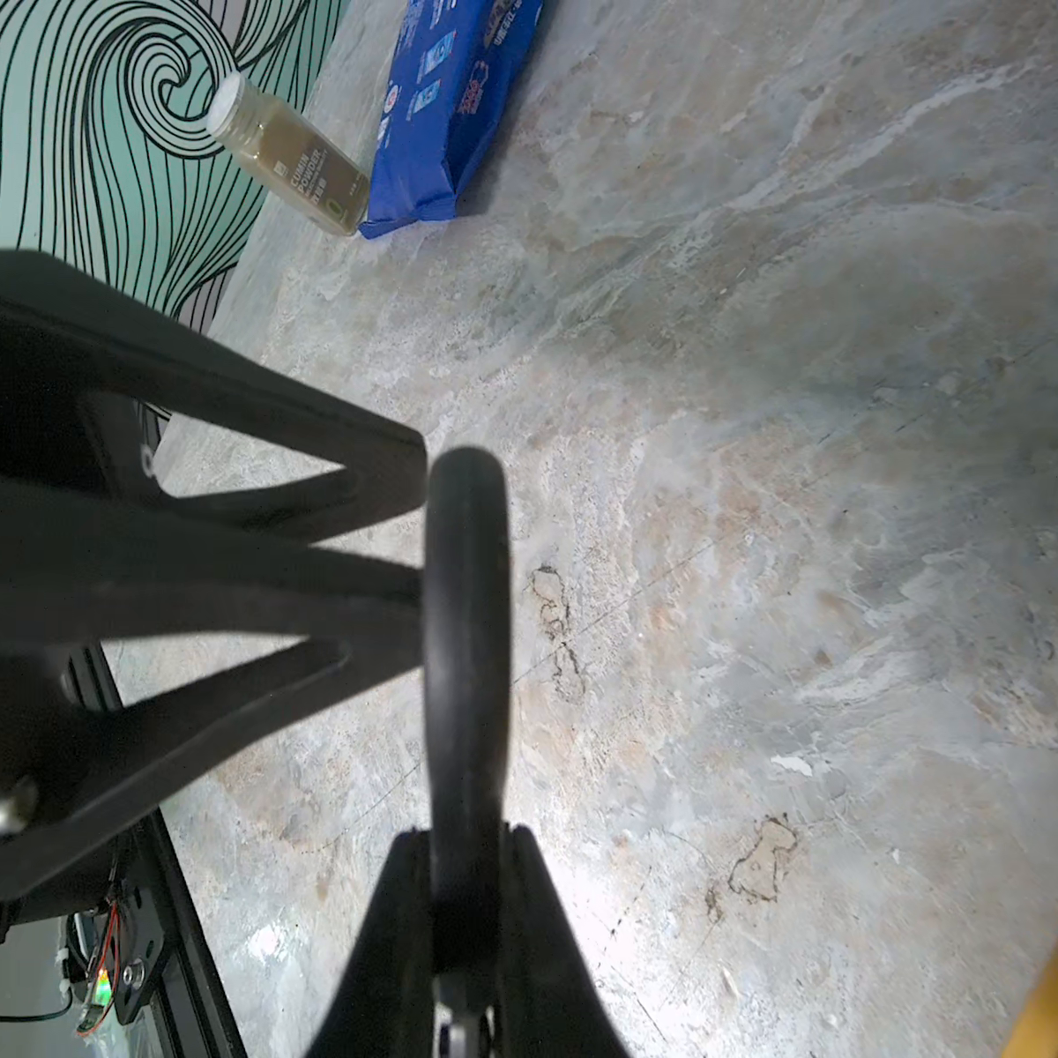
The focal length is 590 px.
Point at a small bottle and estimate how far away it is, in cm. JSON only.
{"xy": [277, 145], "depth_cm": 37.6}
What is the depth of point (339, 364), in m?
0.39
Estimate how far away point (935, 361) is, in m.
0.18
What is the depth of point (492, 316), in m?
0.31
